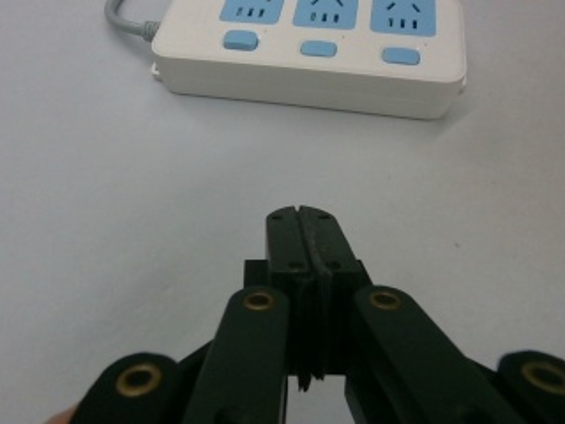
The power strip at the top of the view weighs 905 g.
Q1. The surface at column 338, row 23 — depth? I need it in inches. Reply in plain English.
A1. 8 inches, roughly.

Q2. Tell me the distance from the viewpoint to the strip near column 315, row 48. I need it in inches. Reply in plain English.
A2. About 8 inches from the camera.

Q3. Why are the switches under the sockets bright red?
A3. They aren't red; the switches are blue.

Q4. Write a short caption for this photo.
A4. A black gripper points toward a power strip on a plain pale surface.

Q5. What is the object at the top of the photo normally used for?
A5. It is used to plug several electrical devices into one power supply.

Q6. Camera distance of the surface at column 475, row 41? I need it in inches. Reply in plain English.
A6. Close to 10 inches.

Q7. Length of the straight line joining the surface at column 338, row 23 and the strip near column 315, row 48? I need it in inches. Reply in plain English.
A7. Estimated: 1 inch.

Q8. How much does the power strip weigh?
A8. 905 g

